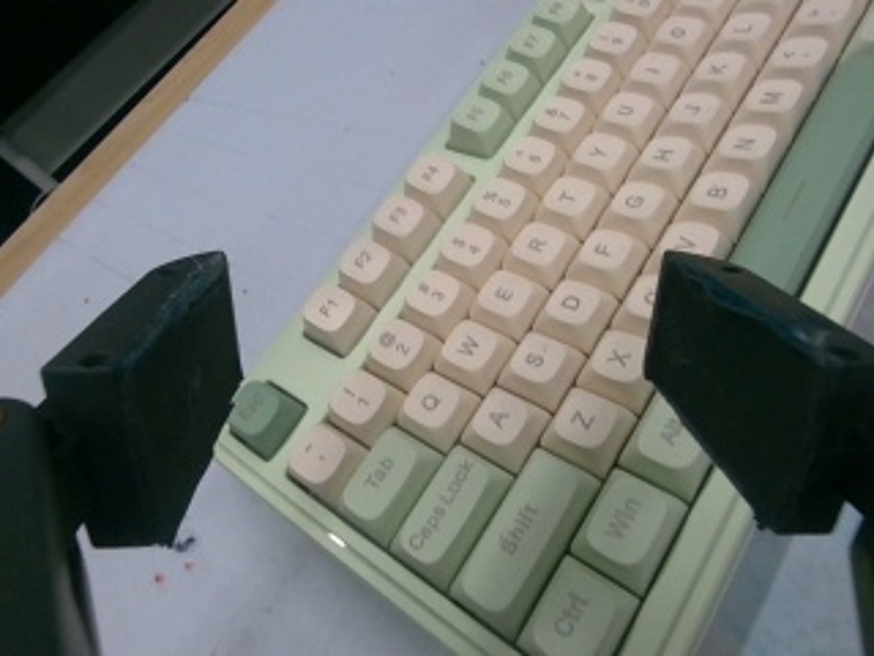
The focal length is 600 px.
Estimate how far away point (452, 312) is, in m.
0.17
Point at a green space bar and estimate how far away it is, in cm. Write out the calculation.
Location: (804, 198)
Edges: (795, 140), (858, 172)
Apparent size = √((858 - 795)² + (172 - 140)²) = 71 px
True size ≈ 1.8 cm
Depth = focal length · true size / apparent size = 600 · 1.8 / 71 = 15.2 cm
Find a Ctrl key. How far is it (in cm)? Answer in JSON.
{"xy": [583, 613], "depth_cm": 12.3}
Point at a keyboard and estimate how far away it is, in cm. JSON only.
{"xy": [454, 430], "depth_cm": 15.7}
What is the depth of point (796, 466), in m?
0.07
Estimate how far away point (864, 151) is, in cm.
15.9
